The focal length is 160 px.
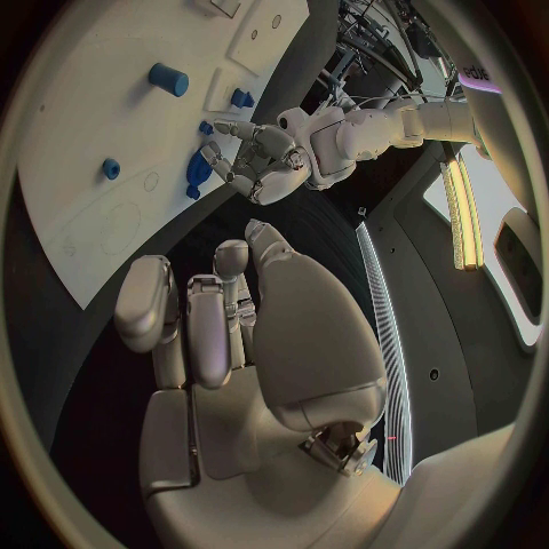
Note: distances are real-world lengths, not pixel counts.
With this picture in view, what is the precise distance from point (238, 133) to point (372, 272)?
7.723 ft

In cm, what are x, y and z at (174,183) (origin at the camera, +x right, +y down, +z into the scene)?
(-15.1, -11.6, 20.1)

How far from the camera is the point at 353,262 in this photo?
191.4 centimetres

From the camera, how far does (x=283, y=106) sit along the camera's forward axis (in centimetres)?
38.4

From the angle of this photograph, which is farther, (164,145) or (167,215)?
(167,215)

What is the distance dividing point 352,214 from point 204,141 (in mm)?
3420

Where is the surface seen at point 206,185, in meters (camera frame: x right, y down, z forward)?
(-0.143, -0.161, 0.309)

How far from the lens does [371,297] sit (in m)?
1.783

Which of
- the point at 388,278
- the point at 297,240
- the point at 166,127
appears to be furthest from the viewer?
the point at 388,278

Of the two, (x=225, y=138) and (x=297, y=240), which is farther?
(x=297, y=240)

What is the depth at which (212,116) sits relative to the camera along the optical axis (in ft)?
0.589

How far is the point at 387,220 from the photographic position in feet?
6.972

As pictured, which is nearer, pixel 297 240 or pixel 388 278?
pixel 297 240

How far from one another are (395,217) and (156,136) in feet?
9.631

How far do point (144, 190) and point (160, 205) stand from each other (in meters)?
0.050

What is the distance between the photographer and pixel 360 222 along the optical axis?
293.2 cm

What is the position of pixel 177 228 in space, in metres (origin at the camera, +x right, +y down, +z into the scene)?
(-0.207, -0.084, 0.305)

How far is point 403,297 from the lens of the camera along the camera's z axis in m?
1.387

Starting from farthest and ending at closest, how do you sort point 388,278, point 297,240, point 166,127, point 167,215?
point 388,278
point 297,240
point 167,215
point 166,127

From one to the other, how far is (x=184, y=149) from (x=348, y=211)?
3420 mm

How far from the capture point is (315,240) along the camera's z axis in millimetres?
1559

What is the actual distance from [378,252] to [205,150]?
101.27 inches

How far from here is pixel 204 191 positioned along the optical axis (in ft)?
1.029
